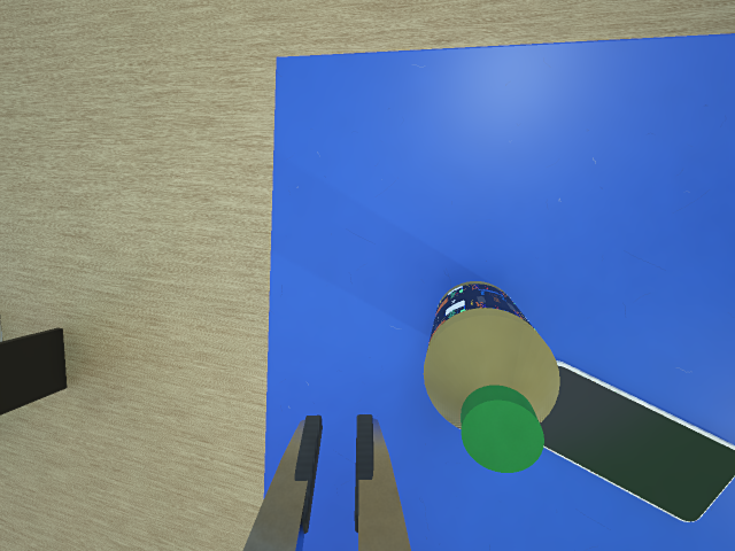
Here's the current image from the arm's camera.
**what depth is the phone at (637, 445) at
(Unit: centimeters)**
27.1

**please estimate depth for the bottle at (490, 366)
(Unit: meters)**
0.153

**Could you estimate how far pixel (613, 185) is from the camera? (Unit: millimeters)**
259

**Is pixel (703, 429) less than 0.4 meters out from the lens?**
Yes.

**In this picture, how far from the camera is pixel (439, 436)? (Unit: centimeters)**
32.1

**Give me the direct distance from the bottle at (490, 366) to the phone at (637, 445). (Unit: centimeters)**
22.3

